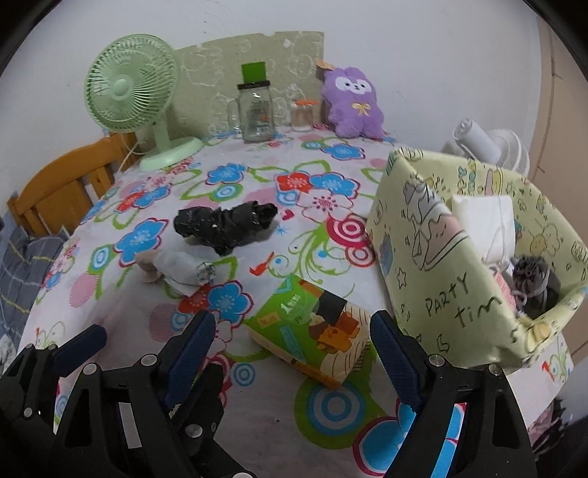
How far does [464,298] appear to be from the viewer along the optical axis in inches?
2.89

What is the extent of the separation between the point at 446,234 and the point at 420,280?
3.5 cm

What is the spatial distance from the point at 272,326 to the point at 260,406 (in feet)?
0.181

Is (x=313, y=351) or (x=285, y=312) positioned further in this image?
(x=285, y=312)

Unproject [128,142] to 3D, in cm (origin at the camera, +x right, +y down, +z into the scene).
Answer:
(-47.5, -28.7, 48.7)

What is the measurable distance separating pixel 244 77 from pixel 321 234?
391mm

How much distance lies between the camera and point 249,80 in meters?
0.387

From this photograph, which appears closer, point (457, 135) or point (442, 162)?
point (442, 162)

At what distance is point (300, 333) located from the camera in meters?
0.128

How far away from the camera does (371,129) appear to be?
46.1cm

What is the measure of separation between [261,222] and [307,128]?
0.418 metres

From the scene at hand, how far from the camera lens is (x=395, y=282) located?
14.9cm

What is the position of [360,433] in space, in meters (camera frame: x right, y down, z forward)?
(0.041, 0.117, 0.096)

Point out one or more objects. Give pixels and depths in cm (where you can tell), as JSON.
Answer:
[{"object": "white rolled bag", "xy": [185, 271], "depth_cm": 18.1}, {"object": "white fan", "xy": [487, 147]}, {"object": "yellow box", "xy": [435, 254], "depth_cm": 9.8}, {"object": "green tissue pack", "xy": [311, 328], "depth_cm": 13.0}]

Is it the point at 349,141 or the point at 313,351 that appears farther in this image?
the point at 349,141

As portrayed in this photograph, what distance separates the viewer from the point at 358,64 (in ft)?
1.549

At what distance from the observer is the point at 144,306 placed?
173 mm

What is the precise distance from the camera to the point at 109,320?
158 mm
